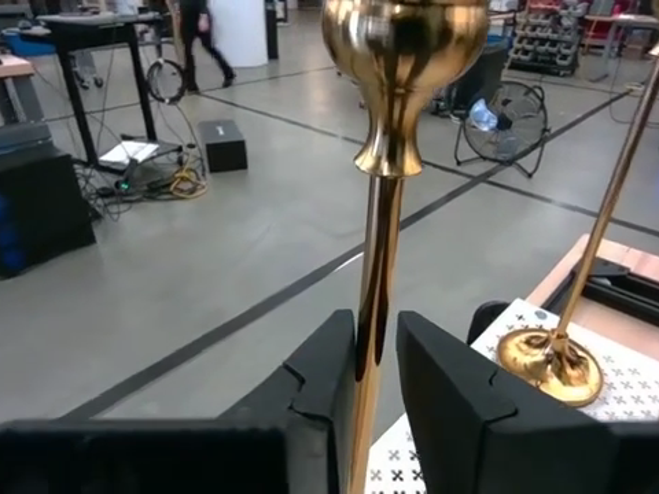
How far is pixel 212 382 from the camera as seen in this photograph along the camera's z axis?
1.538 meters

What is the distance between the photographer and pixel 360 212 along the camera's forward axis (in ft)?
8.581

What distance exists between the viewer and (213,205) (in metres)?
2.688

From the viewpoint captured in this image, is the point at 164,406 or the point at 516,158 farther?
the point at 516,158

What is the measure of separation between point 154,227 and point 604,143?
3.556 metres

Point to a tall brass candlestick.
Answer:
[378,206]

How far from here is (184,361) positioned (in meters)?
1.621

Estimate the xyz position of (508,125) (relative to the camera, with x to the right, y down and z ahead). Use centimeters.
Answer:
(130.8, -88.7, 321.9)

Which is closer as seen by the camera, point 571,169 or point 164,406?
point 164,406

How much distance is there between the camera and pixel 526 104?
11.182 feet

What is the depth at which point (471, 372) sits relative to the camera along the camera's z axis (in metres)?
0.072

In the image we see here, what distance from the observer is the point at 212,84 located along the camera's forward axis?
5.040m

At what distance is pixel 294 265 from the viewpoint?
2.154 meters

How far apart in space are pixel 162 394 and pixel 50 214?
3.836 feet

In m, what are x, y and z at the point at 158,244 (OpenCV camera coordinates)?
(-0.882, -0.011, 2.308)

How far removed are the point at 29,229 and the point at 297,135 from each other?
219.9 centimetres

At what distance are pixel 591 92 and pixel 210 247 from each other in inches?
183.48

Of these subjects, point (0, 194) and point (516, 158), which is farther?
point (516, 158)
